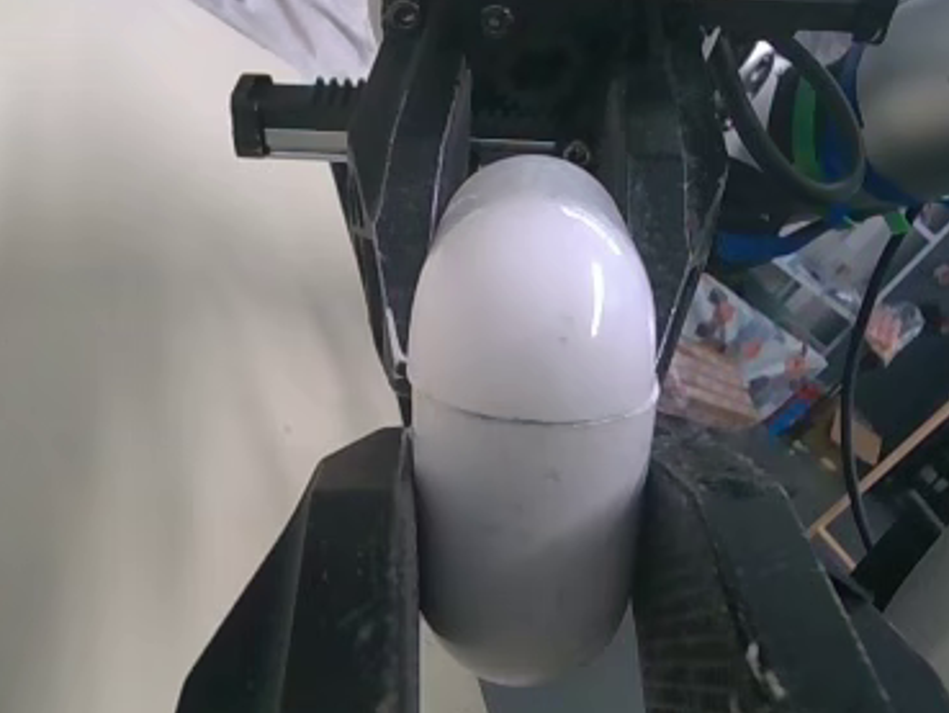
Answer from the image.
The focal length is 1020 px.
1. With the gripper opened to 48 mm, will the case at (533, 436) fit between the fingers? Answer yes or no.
Yes.
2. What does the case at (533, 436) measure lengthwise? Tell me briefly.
It's about 46 mm long.
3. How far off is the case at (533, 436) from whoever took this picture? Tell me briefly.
81 mm or so.
